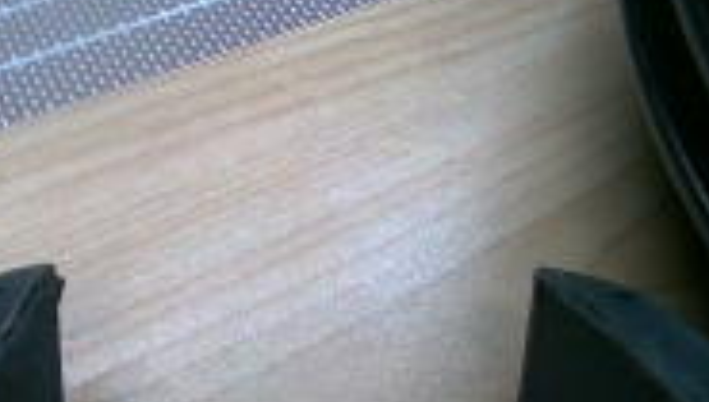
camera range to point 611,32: 156 millimetres
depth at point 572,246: 128 millimetres
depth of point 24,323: 76 millimetres
